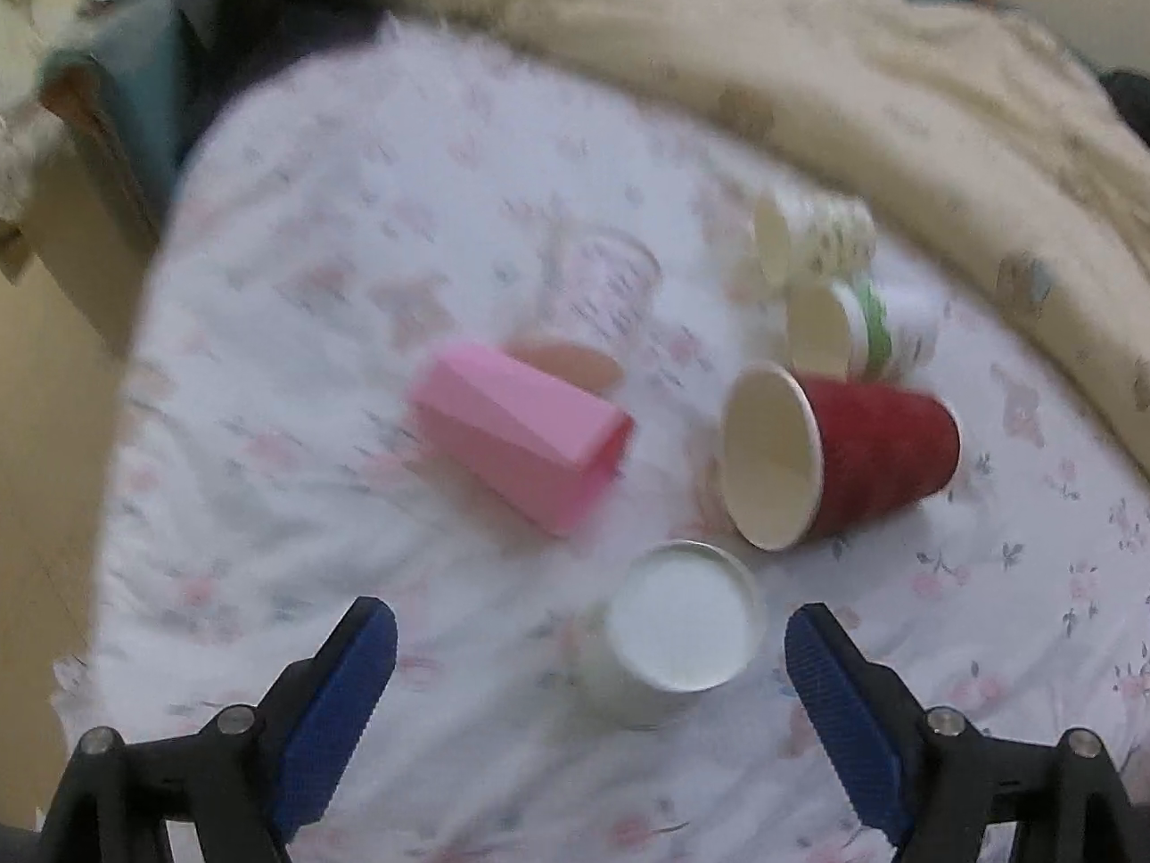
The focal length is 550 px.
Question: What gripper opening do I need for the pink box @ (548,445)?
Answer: 2 inches

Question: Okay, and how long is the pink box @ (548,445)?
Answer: 4 inches

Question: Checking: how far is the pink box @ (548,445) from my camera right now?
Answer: 9 inches

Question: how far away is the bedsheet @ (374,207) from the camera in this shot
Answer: 14 inches

